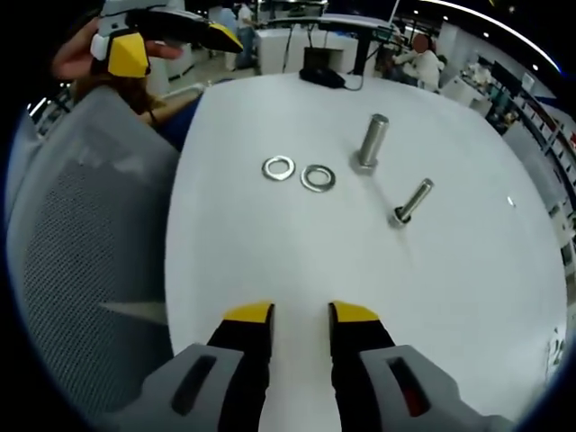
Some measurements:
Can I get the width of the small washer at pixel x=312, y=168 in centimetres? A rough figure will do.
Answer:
4 centimetres
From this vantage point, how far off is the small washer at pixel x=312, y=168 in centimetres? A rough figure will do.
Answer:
20 centimetres
